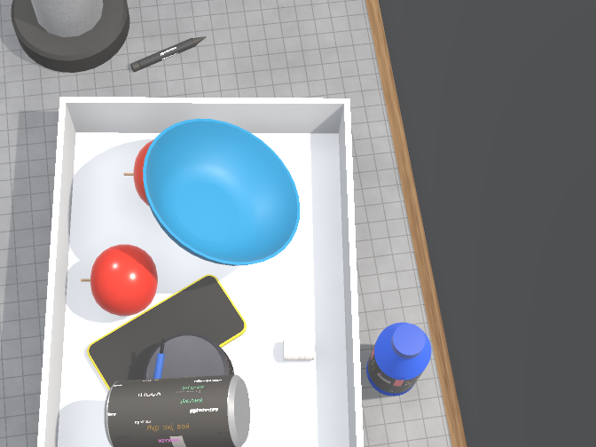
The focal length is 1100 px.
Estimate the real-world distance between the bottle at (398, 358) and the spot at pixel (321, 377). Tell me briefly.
They're about 12.2 cm apart.

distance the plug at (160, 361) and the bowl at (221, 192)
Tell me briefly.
Best guess: 18.4 cm.

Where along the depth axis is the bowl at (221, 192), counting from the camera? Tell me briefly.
112.2 cm, roughly.

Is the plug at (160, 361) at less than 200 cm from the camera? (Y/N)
Y

